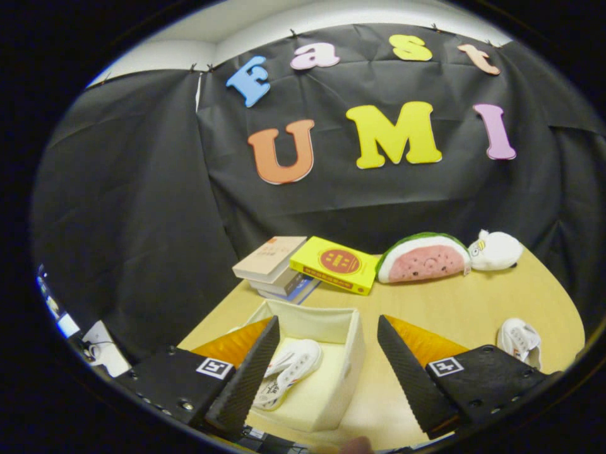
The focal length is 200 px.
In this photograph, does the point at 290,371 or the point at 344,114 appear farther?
the point at 344,114

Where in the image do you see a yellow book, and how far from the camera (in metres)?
(337, 263), 0.611 metres

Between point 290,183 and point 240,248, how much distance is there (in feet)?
1.675

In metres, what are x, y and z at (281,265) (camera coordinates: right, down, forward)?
(-0.072, 0.139, 0.640)

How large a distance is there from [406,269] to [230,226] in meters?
0.896

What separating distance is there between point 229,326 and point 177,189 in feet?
2.461

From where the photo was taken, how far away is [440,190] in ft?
2.182

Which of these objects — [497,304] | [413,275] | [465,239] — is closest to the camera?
[497,304]

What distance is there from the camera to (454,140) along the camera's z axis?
22.32 inches

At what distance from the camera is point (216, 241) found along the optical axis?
1.025 metres

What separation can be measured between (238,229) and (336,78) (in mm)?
986

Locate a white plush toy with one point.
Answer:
[494, 250]

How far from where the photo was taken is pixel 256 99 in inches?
31.15

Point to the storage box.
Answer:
[337, 372]

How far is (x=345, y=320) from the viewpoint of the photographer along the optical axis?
0.334m

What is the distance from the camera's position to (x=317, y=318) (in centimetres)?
36.1

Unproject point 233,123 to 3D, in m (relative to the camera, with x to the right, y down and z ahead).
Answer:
(-0.381, -0.608, 0.876)

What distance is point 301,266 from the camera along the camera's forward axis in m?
0.615

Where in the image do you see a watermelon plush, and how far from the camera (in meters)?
[423,258], 0.499 meters

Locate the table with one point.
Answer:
(466, 302)

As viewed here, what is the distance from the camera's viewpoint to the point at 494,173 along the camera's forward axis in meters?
0.532

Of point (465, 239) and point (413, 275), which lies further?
point (465, 239)
